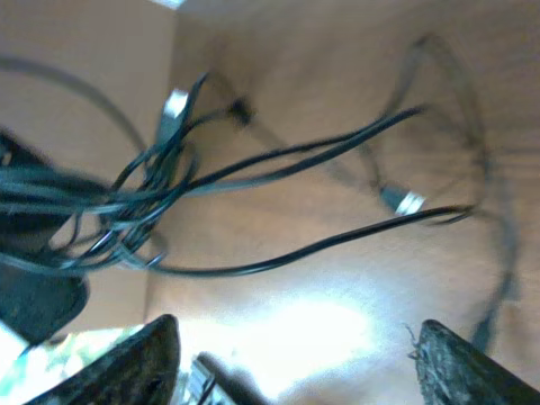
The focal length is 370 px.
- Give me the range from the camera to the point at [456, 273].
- It's 28.5 centimetres away.
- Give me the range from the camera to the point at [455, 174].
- It's 29.2 centimetres away.
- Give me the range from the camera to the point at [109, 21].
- It's 86.8 centimetres away.
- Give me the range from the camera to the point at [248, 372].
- It's 53.3 centimetres away.
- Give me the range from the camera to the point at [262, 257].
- It's 52.4 centimetres away.
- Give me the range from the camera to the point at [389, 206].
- It's 34.6 centimetres away.
